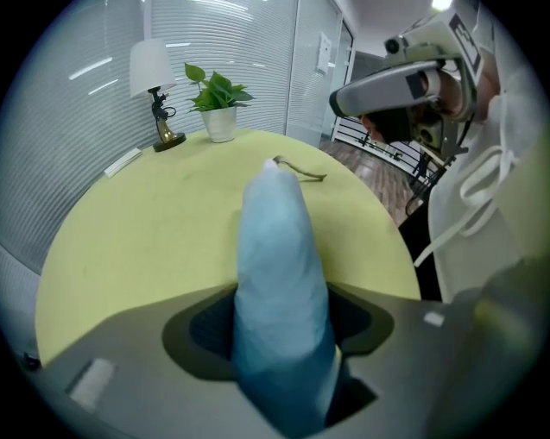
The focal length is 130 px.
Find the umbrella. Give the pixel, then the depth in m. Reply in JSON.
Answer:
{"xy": [279, 275], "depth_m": 0.092}

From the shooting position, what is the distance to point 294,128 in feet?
4.173

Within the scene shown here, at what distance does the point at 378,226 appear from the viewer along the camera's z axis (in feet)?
0.562

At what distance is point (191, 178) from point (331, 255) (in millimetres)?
272

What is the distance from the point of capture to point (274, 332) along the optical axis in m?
0.084

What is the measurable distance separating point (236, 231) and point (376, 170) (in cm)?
281.7

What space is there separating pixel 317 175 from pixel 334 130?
348.2cm

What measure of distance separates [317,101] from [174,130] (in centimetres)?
162.1

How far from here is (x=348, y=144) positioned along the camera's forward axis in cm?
275.7

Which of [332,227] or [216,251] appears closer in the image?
[216,251]

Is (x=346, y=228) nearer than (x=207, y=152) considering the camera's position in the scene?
Yes

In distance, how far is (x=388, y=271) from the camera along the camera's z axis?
128 millimetres

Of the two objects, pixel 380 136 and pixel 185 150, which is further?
pixel 185 150

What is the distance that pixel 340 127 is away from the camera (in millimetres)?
2719

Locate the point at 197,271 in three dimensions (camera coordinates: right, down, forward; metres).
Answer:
(-0.082, 0.054, 0.120)

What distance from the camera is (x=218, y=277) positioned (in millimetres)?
118

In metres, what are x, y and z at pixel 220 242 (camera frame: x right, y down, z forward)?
(-0.063, 0.027, 0.142)

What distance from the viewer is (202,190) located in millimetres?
201
